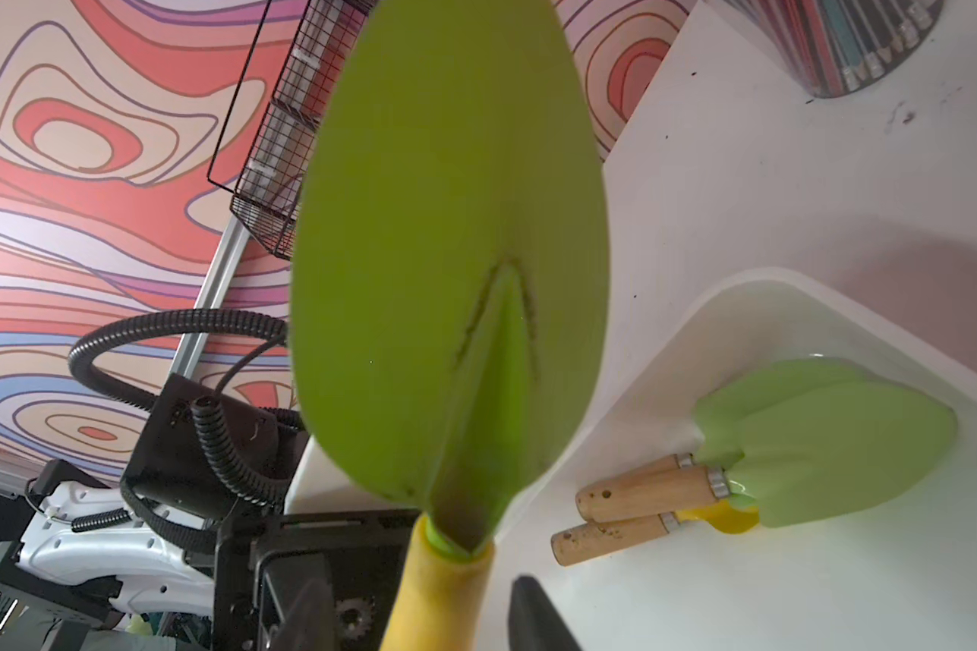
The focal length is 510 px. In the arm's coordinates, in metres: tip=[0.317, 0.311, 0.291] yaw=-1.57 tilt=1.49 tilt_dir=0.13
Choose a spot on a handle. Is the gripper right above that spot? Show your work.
Handle: at (422, 648)
Going straight down, the gripper lands at: (420, 606)
Offset right in the image ≈ -0.005 m
Offset up in the image ≈ -0.005 m
Image right, in the arm's axes = (cos(yaw), sin(yaw)) = (cos(-1.57), sin(-1.57)) = (0.001, -1.000)
Image up, in the arm's axes = (-sin(yaw), cos(yaw)) = (1.000, 0.001)
Move = offset right × image right + offset up × image up = -0.005 × (0.001, -1.000) + (-0.005) × (1.000, 0.001) = (-0.005, 0.005) m
Target = tip + move = (0.317, 0.311) + (-0.005, 0.005) = (0.312, 0.316) m
Distance to move = √((-0.005)² + 0.005²) = 0.007 m
Lined up (within 0.02 m)? 0.007 < 0.02, so yes
